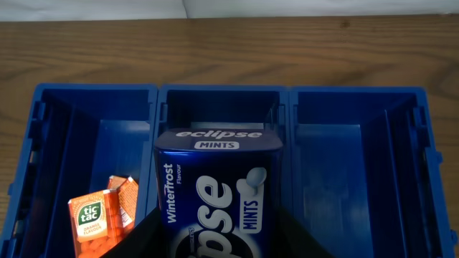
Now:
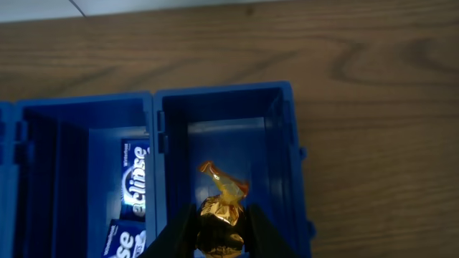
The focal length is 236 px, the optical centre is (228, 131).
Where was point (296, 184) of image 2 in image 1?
[435, 188]
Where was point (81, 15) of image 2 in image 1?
[185, 17]
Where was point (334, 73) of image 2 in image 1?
[431, 89]
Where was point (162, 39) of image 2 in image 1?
[260, 43]
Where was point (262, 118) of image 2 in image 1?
[358, 126]
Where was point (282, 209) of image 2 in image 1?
[398, 216]
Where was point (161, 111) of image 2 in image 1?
[295, 105]
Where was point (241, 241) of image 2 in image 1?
on the gripper
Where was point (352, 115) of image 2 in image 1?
[451, 132]
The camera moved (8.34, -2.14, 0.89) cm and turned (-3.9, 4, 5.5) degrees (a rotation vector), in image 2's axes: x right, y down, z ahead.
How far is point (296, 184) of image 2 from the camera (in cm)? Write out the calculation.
Match in image 1: (435, 188)
Lens distortion: small
Without the rotation = (435, 188) rotated by (3.9, -4, -5.5) degrees = (409, 151)
Disparity in x = 409 − 296 = 113 px
Pixels from centre = 409 − 228 = 181 px
Depth = (focal length × move right − pixels from centre × move ahead) ÷ disparity = (236 × 8.34 − 181 × 0.89) ÷ 113 = (1968.24 − 161.09) ÷ 113 = 1807.15 ÷ 113 = 16.0 cm
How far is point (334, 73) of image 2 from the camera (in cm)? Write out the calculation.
Match in image 1: (431, 89)
Lens distortion: small
Without the rotation = (431, 89) rotated by (3.9, -4, -5.5) degrees = (402, 57)
Disparity in x = 402 − 334 = 68 px
Pixels from centre = 402 − 228 = 174 px
Depth = (focal length × move right − pixels from centre × move ahead) ÷ disparity = (236 × 8.34 − 174 × 0.89) ÷ 68 = (1968.24 − 154.86) ÷ 68 = 1813.38 ÷ 68 = 26.7 cm
